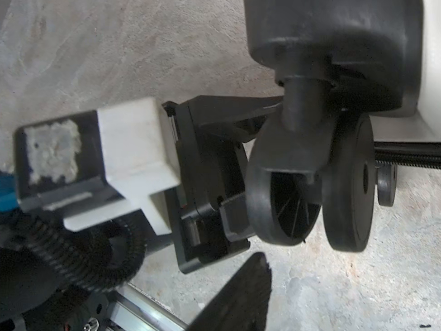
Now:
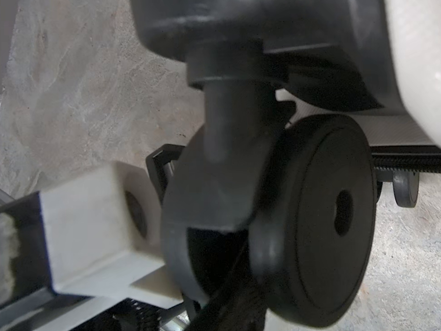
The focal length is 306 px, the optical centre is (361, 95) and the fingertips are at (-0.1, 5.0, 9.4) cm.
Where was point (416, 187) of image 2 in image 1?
[394, 188]
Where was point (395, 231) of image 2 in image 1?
[386, 219]
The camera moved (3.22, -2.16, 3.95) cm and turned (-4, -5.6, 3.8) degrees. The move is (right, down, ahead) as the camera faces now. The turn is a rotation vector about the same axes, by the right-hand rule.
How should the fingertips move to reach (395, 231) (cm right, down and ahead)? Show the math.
Same point in image 1: (386, 219)
Lens distortion: small
Without the rotation = (386, 219) rotated by (4, 5.6, -3.8) degrees = (423, 193)
Shift in y = 193 - 231 = -38 px
Pixels from centre = 193 - 95 = 98 px
Depth = (focal length * move down - pixels from centre * move ahead) / shift = (306 * (-2.16) - 98 * 3.95) / (-38) = (-660.96 - 387.1) / (-38) = -1048.06 / (-38) = 27.6 cm
Right of the camera ~ 3.1 cm
Down from the camera ~ 11.5 cm
Offset = (right, down, depth) - fingertips = (3.1, 11.5, 27.6) - (-0.1, 5.0, 9.4) = (3.2, 6.5, 18.2) cm
Between the fingers? no
